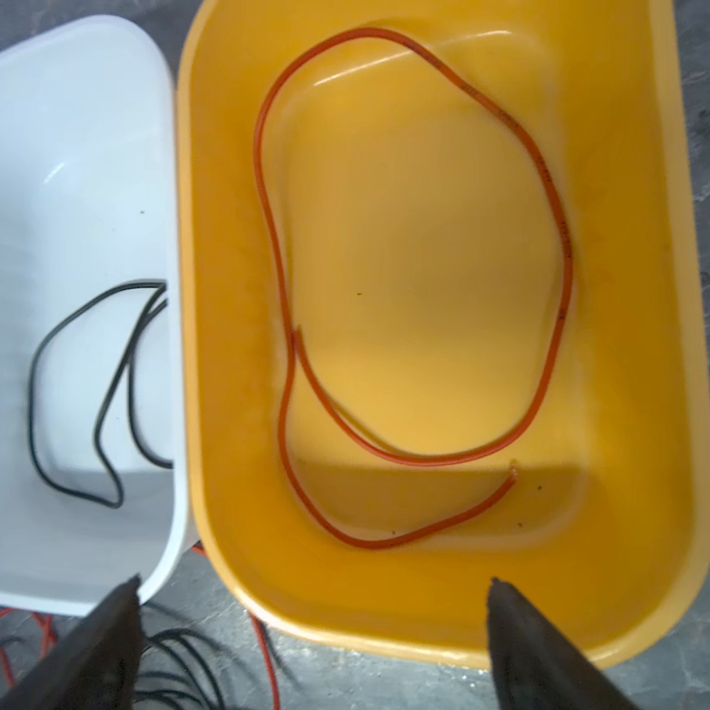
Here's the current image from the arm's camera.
What's the approach-axis offset to the yellow bin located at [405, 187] from the fingertips?
15.4 centimeters
Find the gripper displacement, left-right and up-down in the camera view, that aligns it with the yellow bin.
4.6 centimeters to the right, then 6.7 centimeters up
